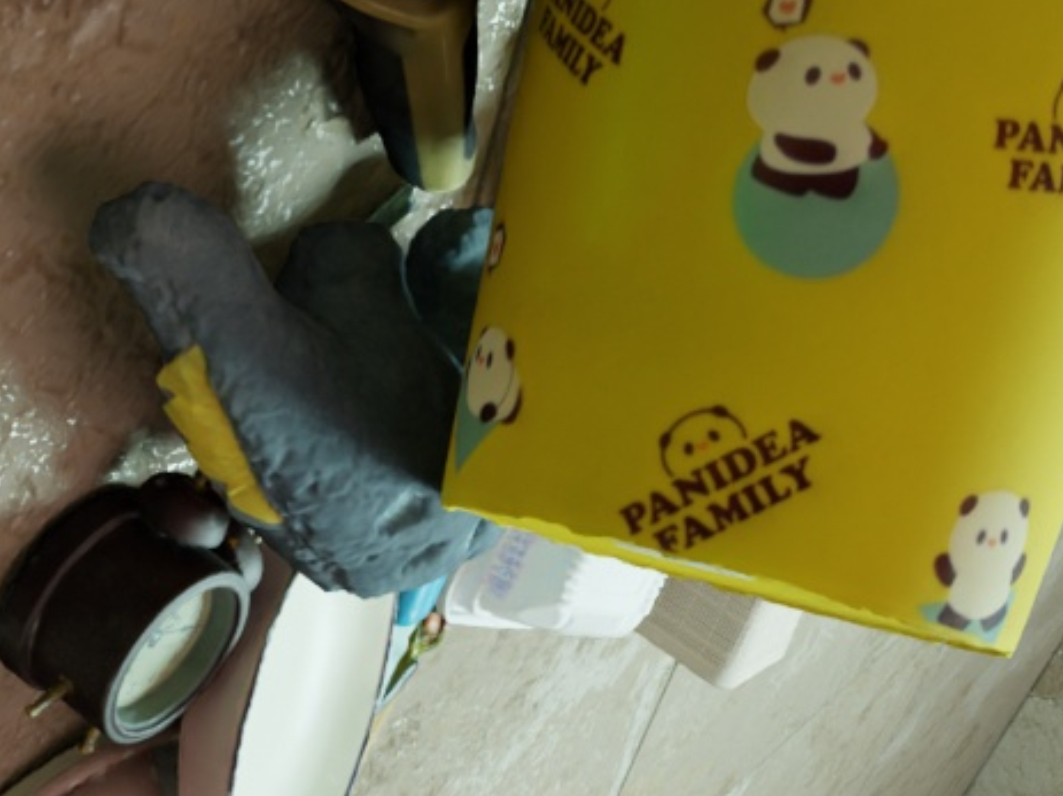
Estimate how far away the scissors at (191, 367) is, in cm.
75.8
